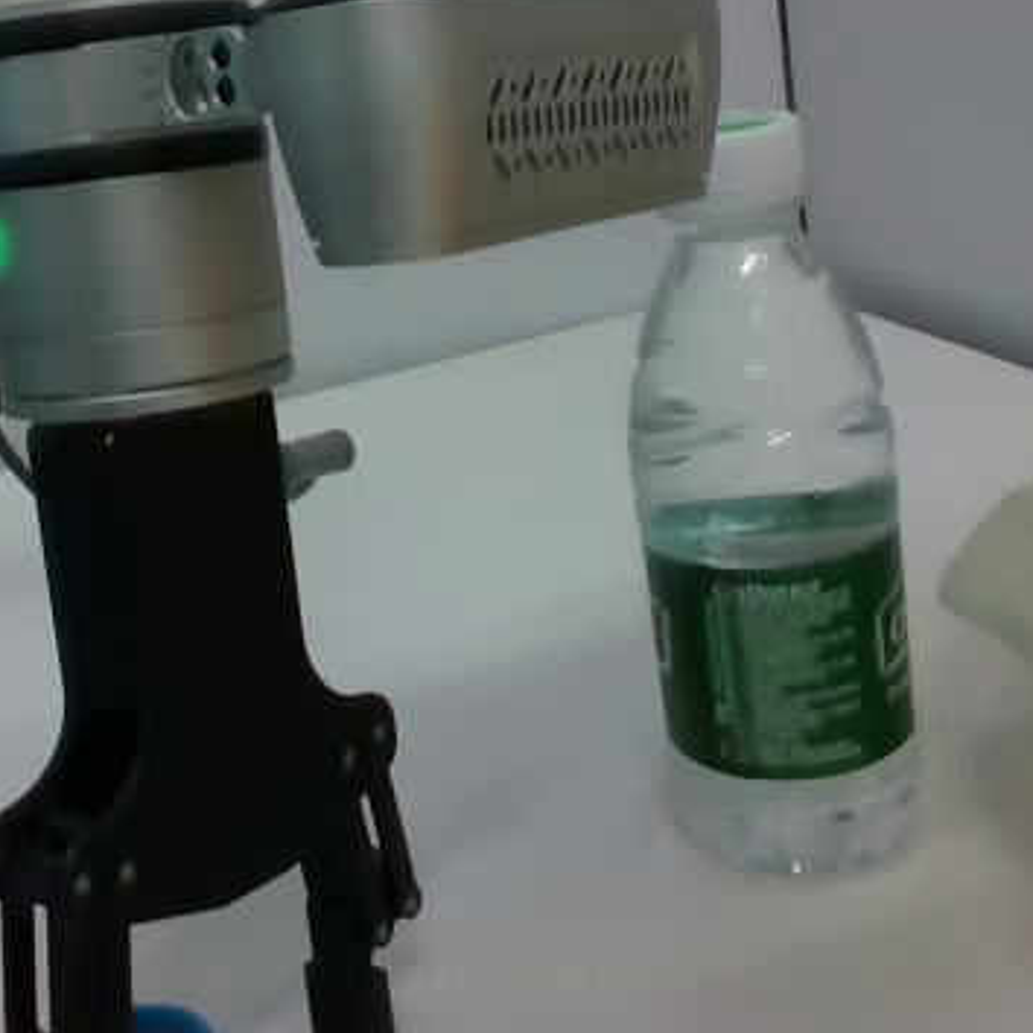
**Question:** Would rotating the camera to the right push the white cap at x=763, y=141 further from the centre of view?
**Answer:** no

**Question:** If the items were numbered upward starting from the bottom of the picture, which of the bottle at x=763, y=433 or the white cap at x=763, y=141 gets the smaller number?
**Answer:** the bottle

**Question:** Ranking the objects by how close they appear to the image's bottom edge, closest first, does the bottle at x=763, y=433 rank above the white cap at x=763, y=141?
**Answer:** yes

**Question:** Where should a robot be, right or left of the bottle at x=763, y=433, to push it away from the side edge of the picture it's nearest?
**Answer:** right

